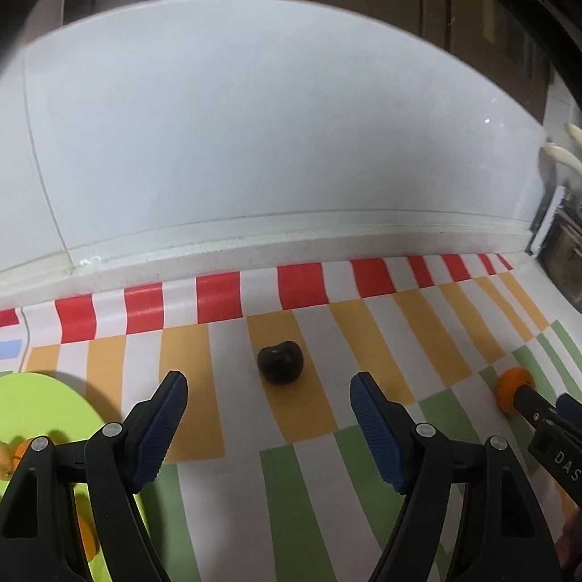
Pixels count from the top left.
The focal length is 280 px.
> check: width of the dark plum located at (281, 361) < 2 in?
Yep.
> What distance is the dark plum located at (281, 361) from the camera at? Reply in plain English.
The dark plum located at (281, 361) sits about 6.8 in away.
